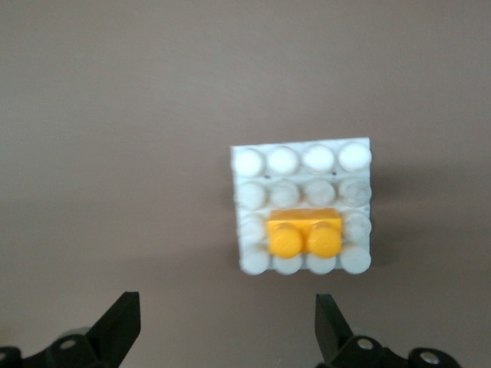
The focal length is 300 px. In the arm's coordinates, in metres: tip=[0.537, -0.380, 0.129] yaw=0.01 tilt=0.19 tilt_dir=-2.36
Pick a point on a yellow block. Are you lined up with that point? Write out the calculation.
Yellow block: pixel (304, 234)
Spot straight below the gripper: (255, 224)
Offset right in the picture ≈ 0.045 m
Offset up in the picture ≈ 0.002 m
Picture right, in the arm's axes = (cos(yaw), sin(yaw)) = (cos(0.01), sin(0.01)) = (1.000, 0.010)
Picture up, in the arm's axes = (-sin(yaw), cos(yaw)) = (-0.010, 1.000)
Move = offset right · picture right + offset up · picture up = 0.045 · (1.000, 0.010) + 0.002 · (-0.010, 1.000) = (0.045, 0.002) m
New position = tip + move = (0.537, -0.380) + (0.045, 0.002) = (0.582, -0.378) m
Length of the move = √(0.045² + 0.002²) = 0.045 m
Lined up (within 0.02 m)? 0.045 ≥ 0.02, so no
